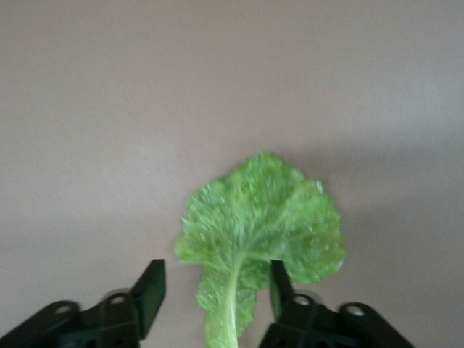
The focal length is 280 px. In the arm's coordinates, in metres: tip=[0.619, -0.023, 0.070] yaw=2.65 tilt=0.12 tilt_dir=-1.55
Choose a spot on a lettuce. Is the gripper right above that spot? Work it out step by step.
Lettuce: pixel (257, 242)
Going straight down, the gripper lands at: (225, 255)
Gap right in the image ≈ 0.025 m
Gap up in the image ≈ 0.012 m
Image right, in the arm's axes = (cos(yaw), sin(yaw)) = (cos(2.65), sin(2.65)) = (-0.882, 0.472)
Image up, in the arm's axes = (-sin(yaw), cos(yaw)) = (-0.472, -0.882)
Move = gap right * image right + gap up * image up = 0.025 * (-0.882, 0.472) + 0.012 * (-0.472, -0.882) = (-0.028, 0.001) m
New position = tip + move = (0.619, -0.023) + (-0.028, 0.001) = (0.591, -0.022) m
Length of the move = sqrt((-0.028)^2 + 0.001^2) = 0.028 m
Lined up (within 0.02 m)? 0.028 >= 0.02, so no
